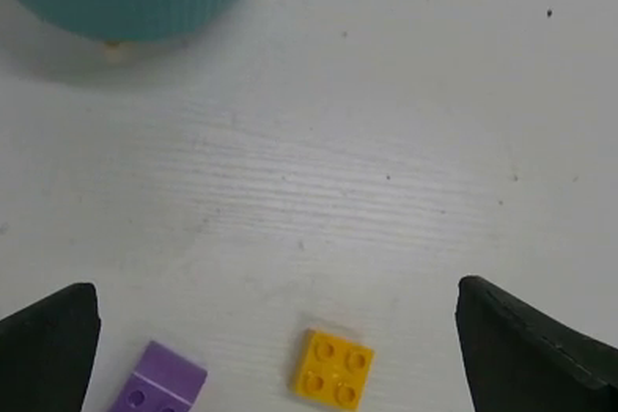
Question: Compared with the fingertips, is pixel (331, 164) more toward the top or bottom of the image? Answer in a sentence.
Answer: Pixel (331, 164) is closer to the top edge than the fingertips.

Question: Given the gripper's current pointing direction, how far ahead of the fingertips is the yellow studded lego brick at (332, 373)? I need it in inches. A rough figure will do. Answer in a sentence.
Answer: The fingertips would draw even with the yellow studded lego brick at (332, 373) after a forward move of 2 inches.

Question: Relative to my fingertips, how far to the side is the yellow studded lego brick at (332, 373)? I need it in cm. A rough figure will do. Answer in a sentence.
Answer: The side-to-side move that centers the gripper on the yellow studded lego brick at (332, 373) is 2 centimeters right.

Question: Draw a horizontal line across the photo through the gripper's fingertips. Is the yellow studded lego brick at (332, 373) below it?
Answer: Yes.

